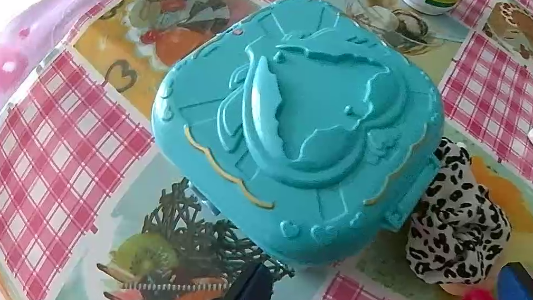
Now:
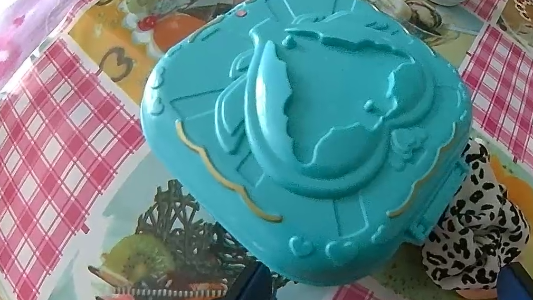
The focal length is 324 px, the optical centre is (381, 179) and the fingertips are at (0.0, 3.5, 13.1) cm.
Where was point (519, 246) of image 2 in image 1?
[501, 244]
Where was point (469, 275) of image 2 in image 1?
[450, 269]
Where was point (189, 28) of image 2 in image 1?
[189, 42]
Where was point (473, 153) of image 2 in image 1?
[453, 155]
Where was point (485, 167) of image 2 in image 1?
[464, 168]
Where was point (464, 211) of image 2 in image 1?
[443, 208]
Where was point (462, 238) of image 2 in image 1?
[441, 233]
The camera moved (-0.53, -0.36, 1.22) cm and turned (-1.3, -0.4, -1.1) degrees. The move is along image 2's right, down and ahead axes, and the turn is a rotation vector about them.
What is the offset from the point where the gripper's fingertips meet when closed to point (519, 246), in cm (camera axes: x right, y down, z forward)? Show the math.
Match in image 1: (501, 244)
Lens distortion: too large to triangulate
Estimated depth ≈ 14.5 cm
Right of the camera ≈ 6.7 cm
Down from the camera ≈ 3.3 cm
Offset = (right, down, depth) - fingertips = (6.7, 3.3, 14.5) - (0.0, 3.5, 13.1) = (6.7, -0.2, 1.4) cm
Would the fingertips close on that exact spot? no
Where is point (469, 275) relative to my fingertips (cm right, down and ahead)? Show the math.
Match in image 1: (450, 269)
Lens distortion: too large to triangulate
Estimated depth ≈ 13.2 cm
Right of the camera ≈ 3.8 cm
Down from the camera ≈ 4.1 cm
Offset = (right, down, depth) - fingertips = (3.8, 4.1, 13.2) - (0.0, 3.5, 13.1) = (3.8, 0.6, 0.1) cm
Would the fingertips close on that exact spot? maybe
